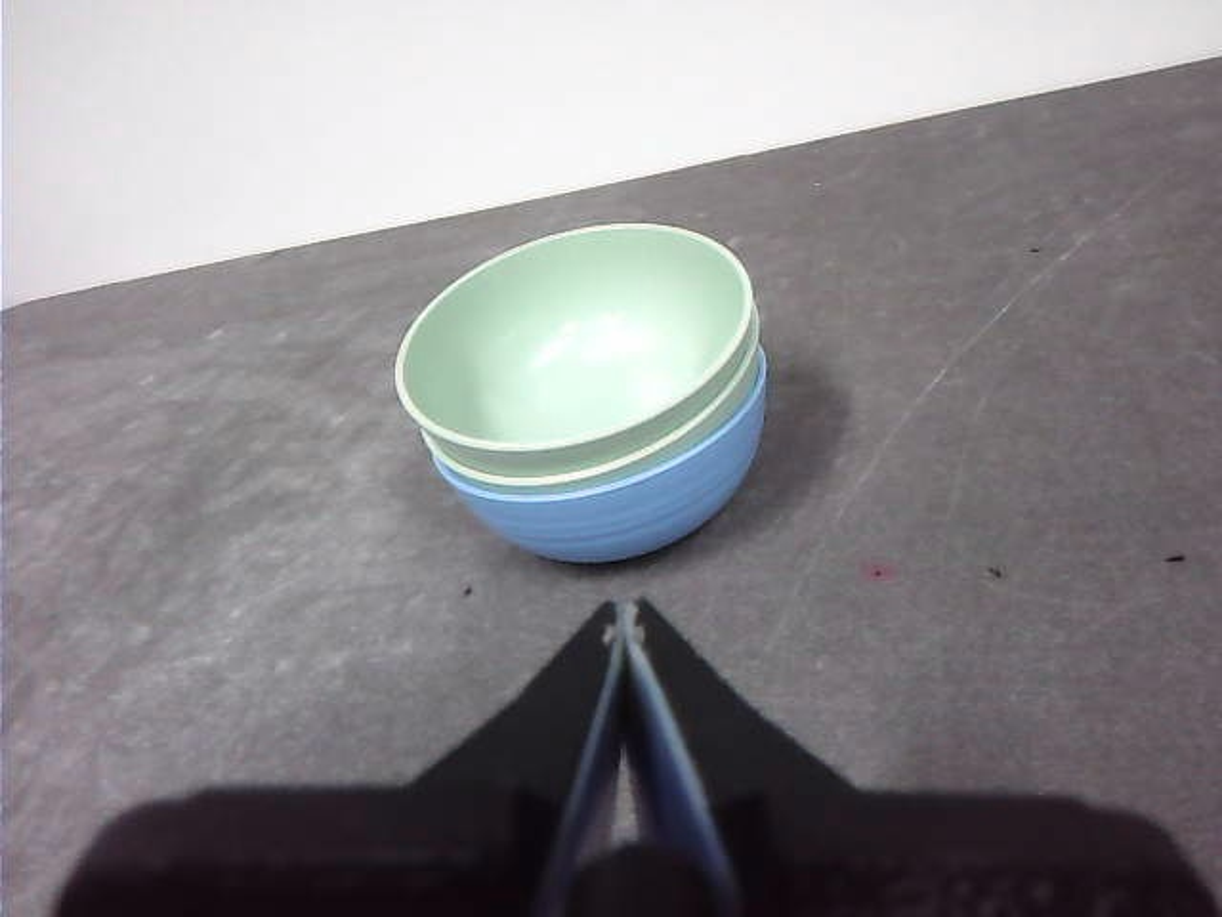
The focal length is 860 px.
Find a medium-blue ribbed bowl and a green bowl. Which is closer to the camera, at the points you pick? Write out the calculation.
Medium-blue ribbed bowl: pixel (631, 516), depth ~ 29.4 cm
Green bowl: pixel (592, 339), depth ~ 37.7 cm
Comparison: 29.4 < 37.7
Closer: medium-blue ribbed bowl
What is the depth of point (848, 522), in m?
0.323
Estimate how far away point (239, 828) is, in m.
0.054
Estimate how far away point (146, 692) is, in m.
0.344
